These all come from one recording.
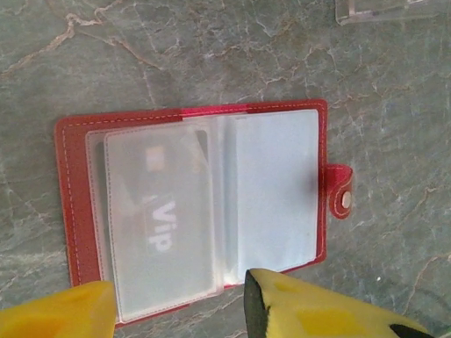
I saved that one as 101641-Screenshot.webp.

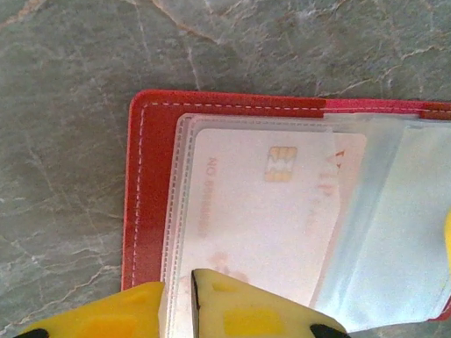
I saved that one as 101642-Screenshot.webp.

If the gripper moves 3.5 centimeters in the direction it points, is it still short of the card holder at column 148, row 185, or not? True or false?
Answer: false
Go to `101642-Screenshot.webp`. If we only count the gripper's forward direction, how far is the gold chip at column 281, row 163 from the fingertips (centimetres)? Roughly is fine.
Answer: approx. 3 centimeters
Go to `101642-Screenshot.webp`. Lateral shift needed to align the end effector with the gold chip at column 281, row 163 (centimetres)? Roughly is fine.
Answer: right 3 centimeters
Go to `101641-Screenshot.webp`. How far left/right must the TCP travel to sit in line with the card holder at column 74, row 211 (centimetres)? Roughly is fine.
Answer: left 5 centimeters
